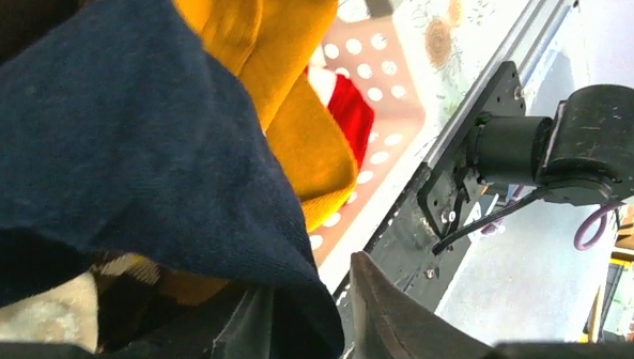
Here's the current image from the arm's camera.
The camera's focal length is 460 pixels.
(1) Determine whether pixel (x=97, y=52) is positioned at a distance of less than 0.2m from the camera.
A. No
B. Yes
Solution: B. Yes
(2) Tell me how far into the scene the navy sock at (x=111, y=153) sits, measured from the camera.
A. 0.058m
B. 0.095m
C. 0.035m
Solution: B. 0.095m
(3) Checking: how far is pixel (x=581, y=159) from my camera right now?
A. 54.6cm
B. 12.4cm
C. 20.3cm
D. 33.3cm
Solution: D. 33.3cm
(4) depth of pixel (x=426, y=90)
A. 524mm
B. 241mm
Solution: B. 241mm
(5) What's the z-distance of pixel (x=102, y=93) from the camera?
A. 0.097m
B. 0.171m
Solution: A. 0.097m
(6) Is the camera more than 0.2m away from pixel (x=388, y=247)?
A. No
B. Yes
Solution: B. Yes
